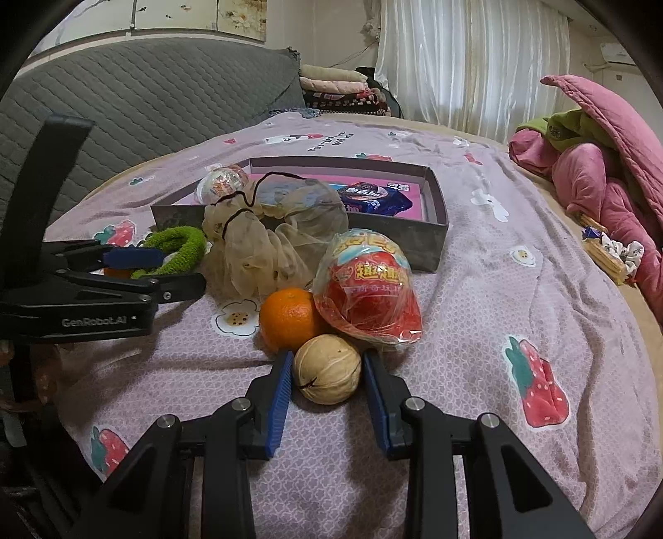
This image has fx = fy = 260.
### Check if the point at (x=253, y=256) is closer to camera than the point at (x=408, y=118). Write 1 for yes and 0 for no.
1

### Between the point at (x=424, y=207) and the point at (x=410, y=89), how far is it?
Roughly 265.5 cm.

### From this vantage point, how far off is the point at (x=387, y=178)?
Roughly 35.0 cm.

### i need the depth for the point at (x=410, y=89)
Roughly 190.8 cm.

